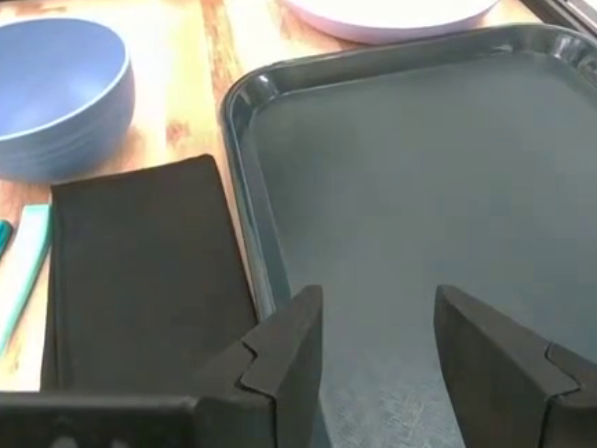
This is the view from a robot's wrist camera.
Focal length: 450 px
**Question:** Left or right: which direction should I push the bowl near <19, 90> to close its gap with the photo's centre line?
**Answer:** Right

**Question:** To centre the black rectangle in the frame, would a left or right pan of the camera help?
**Answer:** Left

